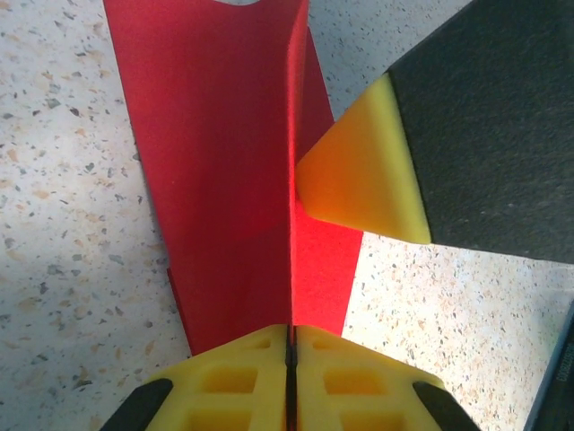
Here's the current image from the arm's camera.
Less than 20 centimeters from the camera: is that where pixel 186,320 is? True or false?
True.

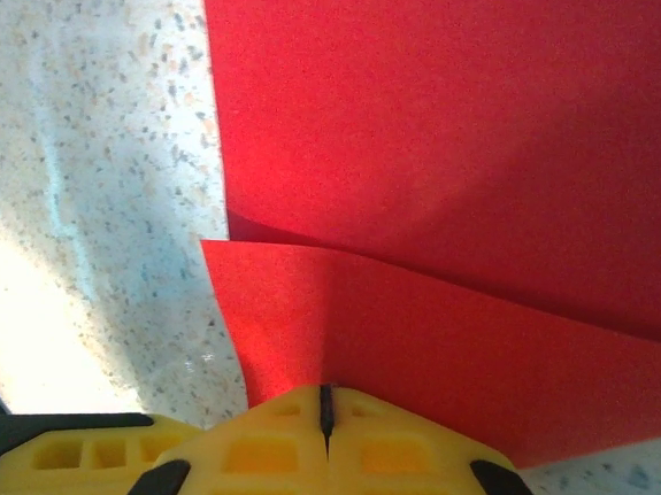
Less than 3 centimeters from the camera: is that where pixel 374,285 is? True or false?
False.

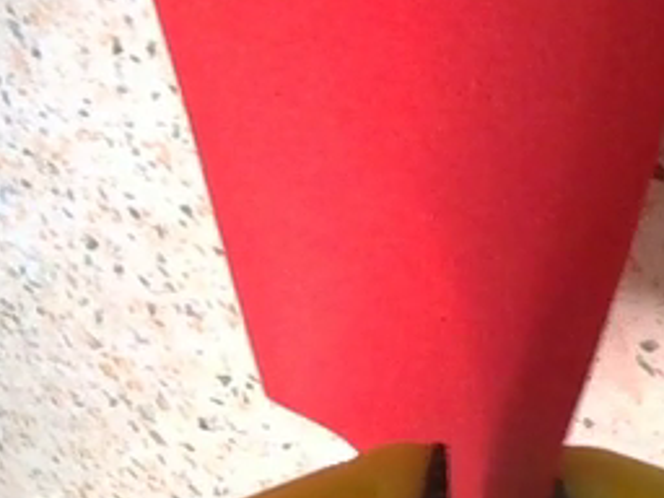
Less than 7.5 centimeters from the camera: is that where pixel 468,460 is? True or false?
False.

